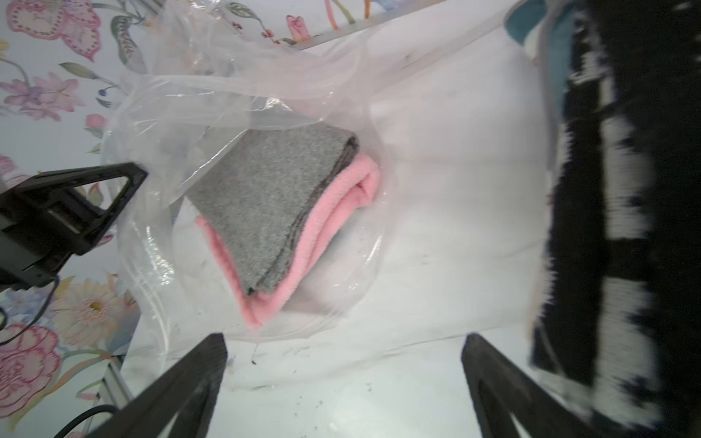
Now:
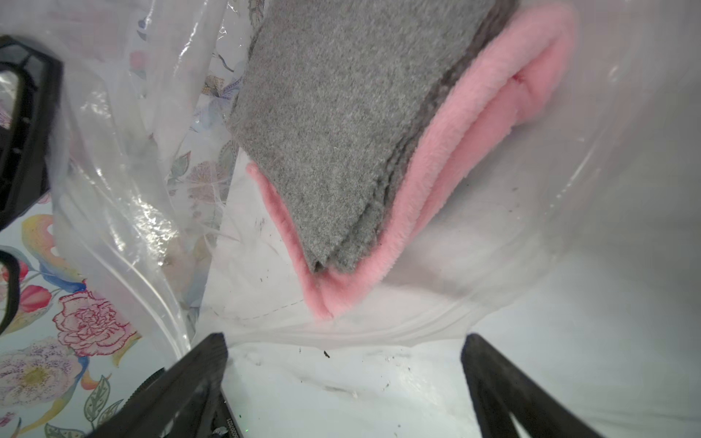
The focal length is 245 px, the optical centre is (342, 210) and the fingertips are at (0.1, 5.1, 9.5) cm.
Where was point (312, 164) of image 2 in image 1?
[249, 223]
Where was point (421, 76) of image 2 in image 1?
[309, 181]
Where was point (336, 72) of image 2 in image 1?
[266, 168]
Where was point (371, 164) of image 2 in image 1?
[283, 226]
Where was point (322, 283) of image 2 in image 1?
[253, 303]
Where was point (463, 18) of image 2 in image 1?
[329, 156]
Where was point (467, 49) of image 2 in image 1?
[331, 172]
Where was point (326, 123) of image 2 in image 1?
[258, 198]
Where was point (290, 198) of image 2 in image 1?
[232, 244]
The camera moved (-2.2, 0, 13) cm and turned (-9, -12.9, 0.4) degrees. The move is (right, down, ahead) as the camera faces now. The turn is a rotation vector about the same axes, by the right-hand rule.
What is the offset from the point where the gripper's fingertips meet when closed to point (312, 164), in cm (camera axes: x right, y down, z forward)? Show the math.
In image 1: (249, 223)
Lens distortion: small, but non-square pixels can throw off triangulation
Depth by eye ≈ 20.4 cm
Right of the camera ≈ -2.5 cm
Down from the camera ≈ -3.5 cm
From the fingertips = (right, down, depth) − fingertips = (-2.5, -3.5, 20.4) − (0.1, 5.1, 9.5) = (-2.6, -8.6, 10.9) cm
Is that point where the fingertips would close? no
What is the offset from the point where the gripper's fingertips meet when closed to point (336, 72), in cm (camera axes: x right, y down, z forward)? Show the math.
In image 1: (266, 168)
Lens distortion: small, but non-square pixels can throw off triangulation
Depth by eye ≈ 19.7 cm
Right of the camera ≈ -0.5 cm
Down from the camera ≈ -10.3 cm
From the fingertips = (right, down, depth) − fingertips = (-0.5, -10.3, 19.7) − (0.1, 5.1, 9.5) = (-0.6, -15.4, 10.2) cm
Is that point where the fingertips would close? no
